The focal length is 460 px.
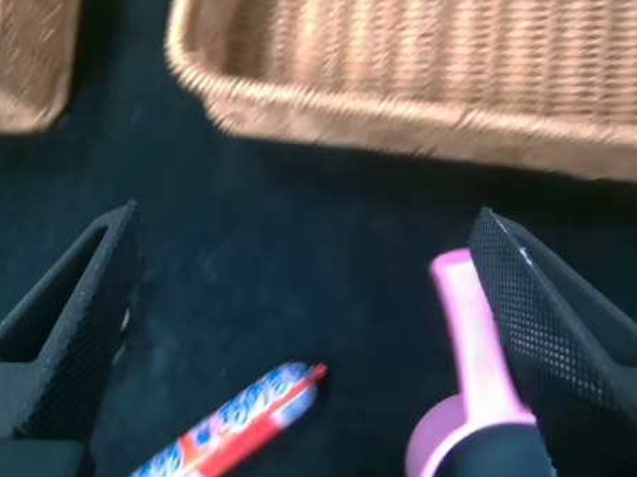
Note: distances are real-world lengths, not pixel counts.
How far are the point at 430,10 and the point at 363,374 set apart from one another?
0.683 feet

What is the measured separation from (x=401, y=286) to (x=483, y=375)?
0.07 m

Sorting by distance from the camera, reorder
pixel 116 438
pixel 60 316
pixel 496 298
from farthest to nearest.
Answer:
pixel 116 438, pixel 496 298, pixel 60 316

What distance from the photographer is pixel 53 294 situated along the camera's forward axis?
8.7cm

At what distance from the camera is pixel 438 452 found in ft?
0.67

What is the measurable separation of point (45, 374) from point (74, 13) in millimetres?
278

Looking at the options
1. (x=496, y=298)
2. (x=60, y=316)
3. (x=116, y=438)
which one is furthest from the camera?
(x=116, y=438)

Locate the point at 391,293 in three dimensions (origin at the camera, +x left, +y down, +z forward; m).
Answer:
(-0.040, 0.031, 0.260)

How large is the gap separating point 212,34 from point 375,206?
12.7 cm

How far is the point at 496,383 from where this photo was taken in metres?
0.20

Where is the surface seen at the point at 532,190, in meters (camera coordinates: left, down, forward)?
(-0.116, -0.026, 0.261)

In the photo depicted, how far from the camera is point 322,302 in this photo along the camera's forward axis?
260 mm

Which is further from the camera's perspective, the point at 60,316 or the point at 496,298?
the point at 496,298

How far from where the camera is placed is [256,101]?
8.04 inches

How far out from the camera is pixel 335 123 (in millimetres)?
223

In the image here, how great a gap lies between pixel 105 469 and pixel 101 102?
224mm

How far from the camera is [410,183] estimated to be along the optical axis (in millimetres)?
264

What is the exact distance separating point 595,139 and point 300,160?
0.14 metres

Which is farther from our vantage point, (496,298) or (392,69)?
(392,69)

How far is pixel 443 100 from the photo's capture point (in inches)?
10.26

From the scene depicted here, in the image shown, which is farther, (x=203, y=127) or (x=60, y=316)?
(x=203, y=127)

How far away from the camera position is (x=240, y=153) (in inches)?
10.55

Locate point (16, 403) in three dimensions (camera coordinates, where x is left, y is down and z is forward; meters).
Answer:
(0.047, 0.026, 0.065)
